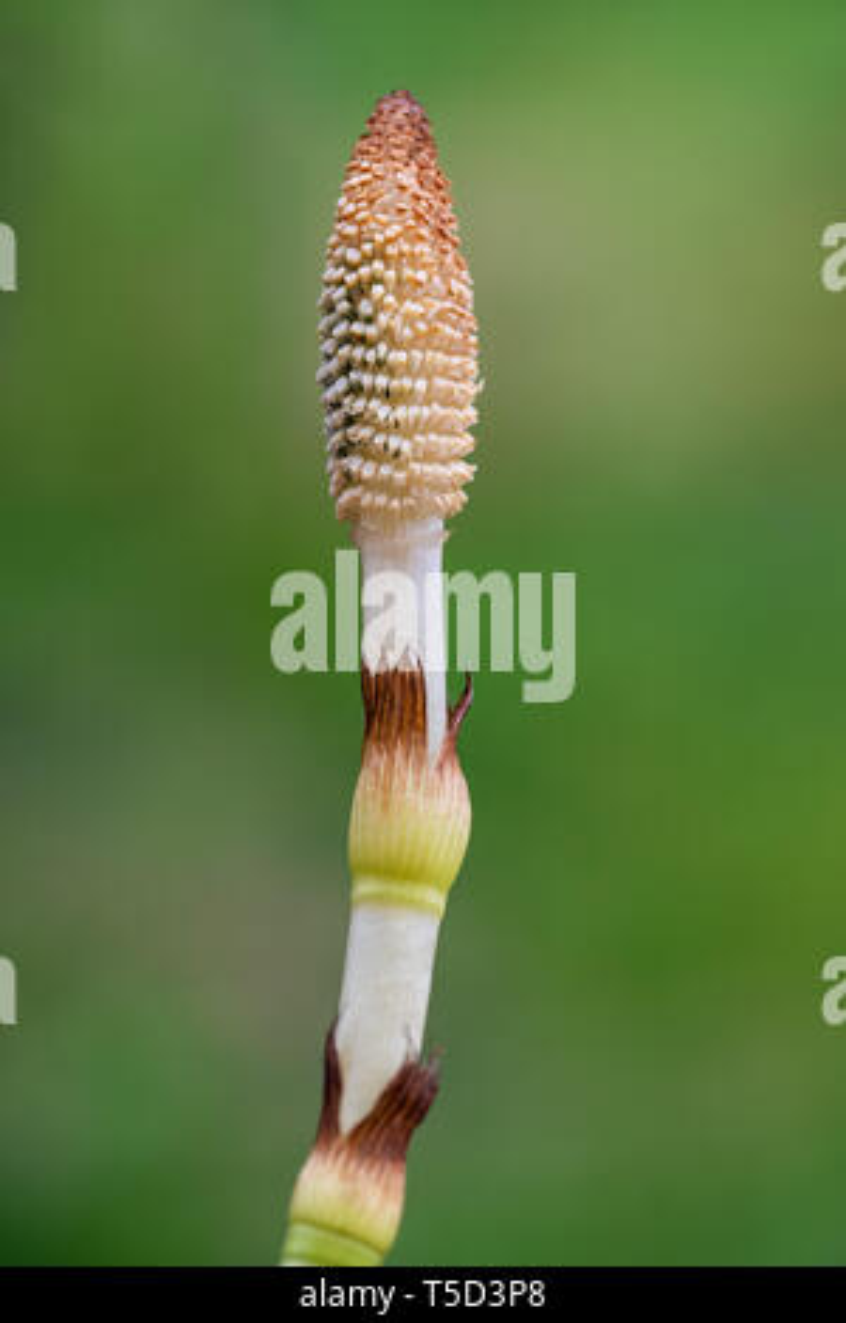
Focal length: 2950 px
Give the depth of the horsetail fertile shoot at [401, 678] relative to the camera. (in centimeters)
22.6
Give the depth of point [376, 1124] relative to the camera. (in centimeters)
21.9
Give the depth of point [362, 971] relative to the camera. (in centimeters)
22.1
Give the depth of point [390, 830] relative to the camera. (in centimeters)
22.1
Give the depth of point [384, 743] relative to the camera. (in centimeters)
22.5
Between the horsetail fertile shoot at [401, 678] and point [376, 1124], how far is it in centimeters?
3.4
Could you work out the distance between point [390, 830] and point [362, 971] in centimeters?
1.1
